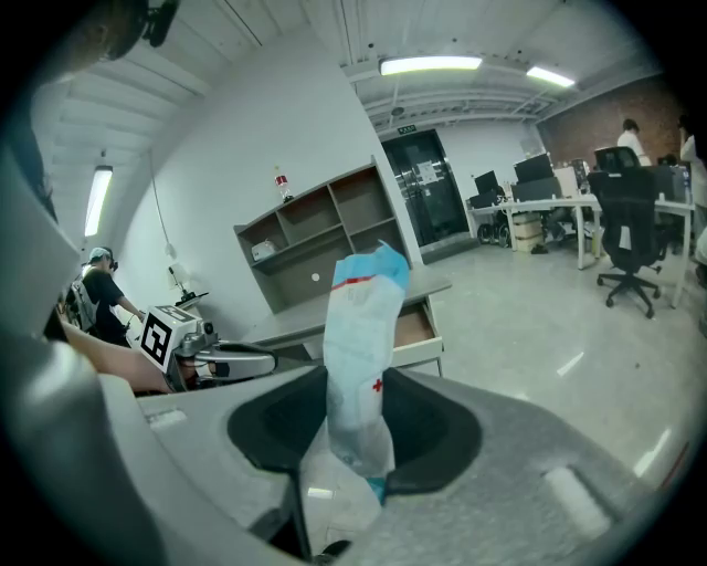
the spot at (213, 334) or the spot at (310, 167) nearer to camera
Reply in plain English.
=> In this photo, of the spot at (213, 334) and the spot at (310, 167), the one closer to the camera is the spot at (213, 334).
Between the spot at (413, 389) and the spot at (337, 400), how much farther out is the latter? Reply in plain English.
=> From the camera, the spot at (337, 400) is more distant than the spot at (413, 389) by 2.3 centimeters.
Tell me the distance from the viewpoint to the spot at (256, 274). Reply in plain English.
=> The camera's distance to the spot at (256, 274) comes out to 93.8 centimeters.
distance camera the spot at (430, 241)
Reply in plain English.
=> The spot at (430, 241) appears at a camera distance of 339.1 centimeters.
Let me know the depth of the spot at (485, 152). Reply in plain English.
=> In camera coordinates, the spot at (485, 152) has a depth of 253.7 centimeters.
